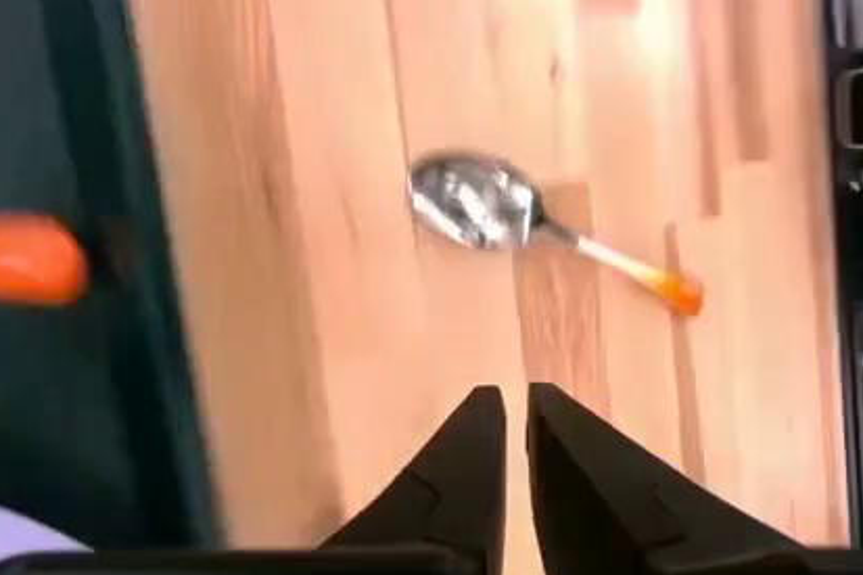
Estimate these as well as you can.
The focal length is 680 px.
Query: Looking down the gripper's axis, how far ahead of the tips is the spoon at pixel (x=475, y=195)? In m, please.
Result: 0.174 metres
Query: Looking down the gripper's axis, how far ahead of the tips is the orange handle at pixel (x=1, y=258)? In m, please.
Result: 0.091 metres
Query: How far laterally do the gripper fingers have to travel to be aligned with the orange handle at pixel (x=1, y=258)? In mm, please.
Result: left by 142 millimetres
